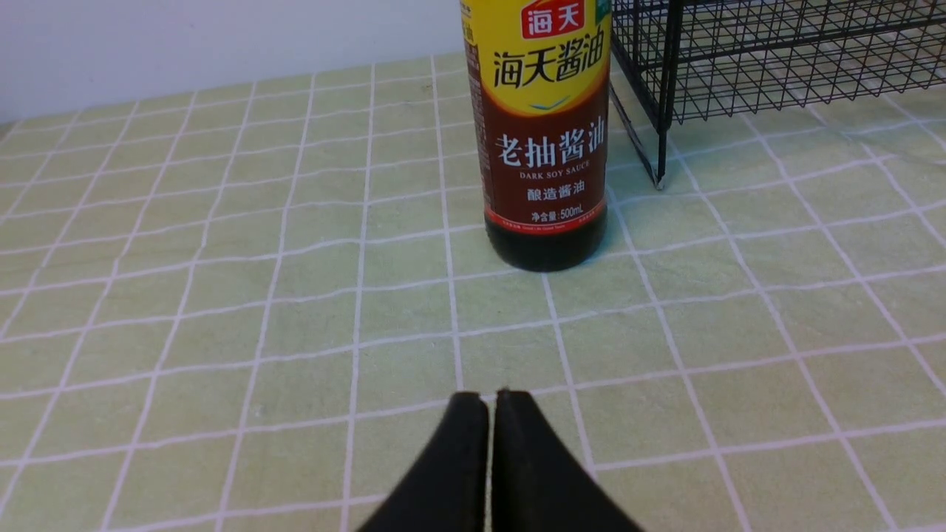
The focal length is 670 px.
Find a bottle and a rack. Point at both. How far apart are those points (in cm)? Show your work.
Bottle: pixel (536, 39), depth ≈ 25.6 cm
Rack: pixel (747, 65), depth ≈ 47.0 cm
Difference across the image ≈ 17.6 cm
Depth difference = 47.0 - 25.6 = 21.4 cm
Distance = √(difference across the image² + depth difference²) = √(17.6² + 21.4²) = 27.7 cm
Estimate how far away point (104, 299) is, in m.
0.37
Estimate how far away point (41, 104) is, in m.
0.55
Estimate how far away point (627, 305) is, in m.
0.32
